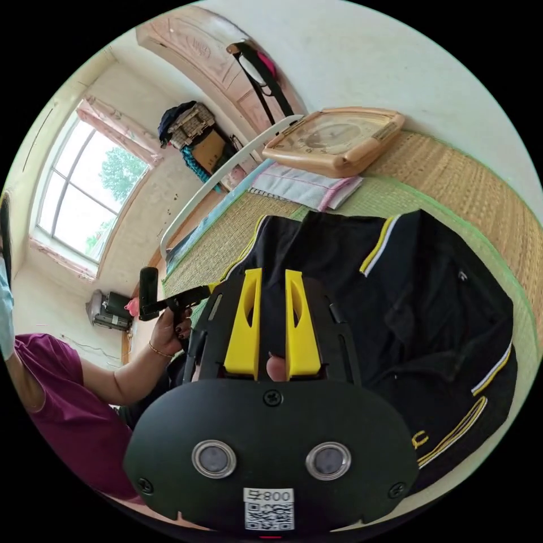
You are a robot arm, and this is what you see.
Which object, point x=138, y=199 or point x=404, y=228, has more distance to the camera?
That would be point x=138, y=199.
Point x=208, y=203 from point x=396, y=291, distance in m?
Around 2.489m.
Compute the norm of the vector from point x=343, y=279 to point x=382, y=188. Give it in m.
The distance is about 0.197m.
